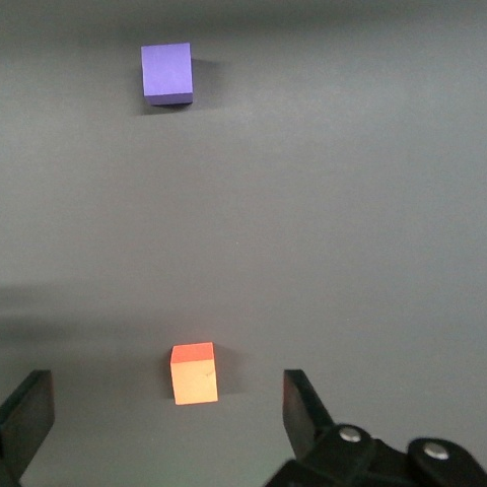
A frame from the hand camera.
**Question:** What gripper opening do I need for the orange block at pixel (x=194, y=372)?
**Answer:** 65 mm

**Question:** What is the depth value of the purple block at pixel (x=166, y=73)?
**Answer:** 488 mm

